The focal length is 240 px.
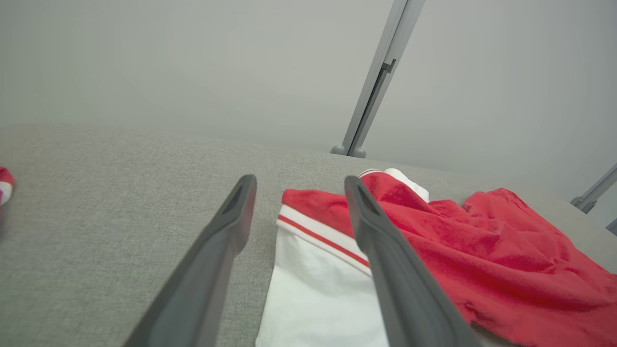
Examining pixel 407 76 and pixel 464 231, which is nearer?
pixel 464 231

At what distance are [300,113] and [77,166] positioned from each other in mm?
488

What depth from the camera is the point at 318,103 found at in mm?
642

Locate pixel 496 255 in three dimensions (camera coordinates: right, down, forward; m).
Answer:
(0.186, 0.087, 0.226)

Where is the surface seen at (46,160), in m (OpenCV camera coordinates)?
(-0.293, -0.007, 0.250)

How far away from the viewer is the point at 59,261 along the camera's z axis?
0.543 ft

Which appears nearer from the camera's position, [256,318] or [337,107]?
[256,318]

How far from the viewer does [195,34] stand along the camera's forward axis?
52.5 cm

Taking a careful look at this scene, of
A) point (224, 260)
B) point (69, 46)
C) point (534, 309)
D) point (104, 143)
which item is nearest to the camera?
point (224, 260)

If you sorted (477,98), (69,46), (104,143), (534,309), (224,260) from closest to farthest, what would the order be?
(224,260), (534,309), (104,143), (69,46), (477,98)

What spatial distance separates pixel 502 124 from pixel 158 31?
973mm

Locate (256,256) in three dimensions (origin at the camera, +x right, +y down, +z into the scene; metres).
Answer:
(-0.044, 0.077, 0.204)

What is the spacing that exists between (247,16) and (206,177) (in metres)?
0.42

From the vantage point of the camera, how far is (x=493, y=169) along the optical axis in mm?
818

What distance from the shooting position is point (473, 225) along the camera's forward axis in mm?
249

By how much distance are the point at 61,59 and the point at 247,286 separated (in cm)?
72.0

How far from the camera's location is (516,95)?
2.184 feet

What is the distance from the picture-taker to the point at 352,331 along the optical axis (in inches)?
6.57

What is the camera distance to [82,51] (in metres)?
0.52

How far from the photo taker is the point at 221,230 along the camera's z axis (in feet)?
0.24

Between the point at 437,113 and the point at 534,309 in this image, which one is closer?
the point at 534,309

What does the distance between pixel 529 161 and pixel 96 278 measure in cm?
113.9

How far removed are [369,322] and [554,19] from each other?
846 millimetres
